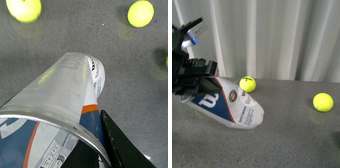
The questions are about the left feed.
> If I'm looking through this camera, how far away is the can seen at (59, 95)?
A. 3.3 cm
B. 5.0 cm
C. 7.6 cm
C
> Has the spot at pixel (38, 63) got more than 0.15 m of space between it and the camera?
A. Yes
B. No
A
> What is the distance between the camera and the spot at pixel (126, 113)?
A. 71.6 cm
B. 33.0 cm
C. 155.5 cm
B
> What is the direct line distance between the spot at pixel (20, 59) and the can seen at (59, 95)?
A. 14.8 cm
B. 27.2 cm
B
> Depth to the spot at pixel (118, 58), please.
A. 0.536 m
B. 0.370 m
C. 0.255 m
B
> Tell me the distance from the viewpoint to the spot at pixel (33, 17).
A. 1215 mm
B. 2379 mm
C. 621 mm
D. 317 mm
D
